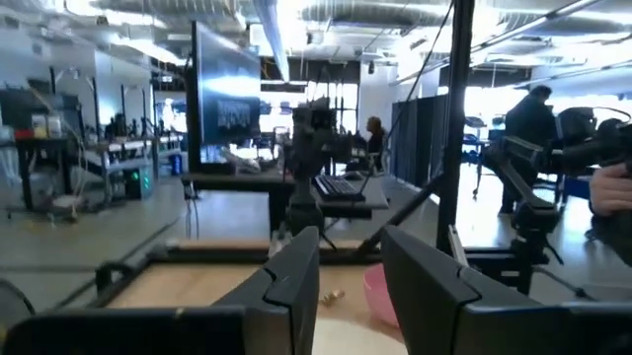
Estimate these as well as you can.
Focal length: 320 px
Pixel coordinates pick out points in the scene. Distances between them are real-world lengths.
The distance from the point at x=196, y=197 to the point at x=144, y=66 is 4.8 meters.
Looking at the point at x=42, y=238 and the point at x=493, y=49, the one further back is the point at x=493, y=49.
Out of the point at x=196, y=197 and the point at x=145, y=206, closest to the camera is the point at x=196, y=197.
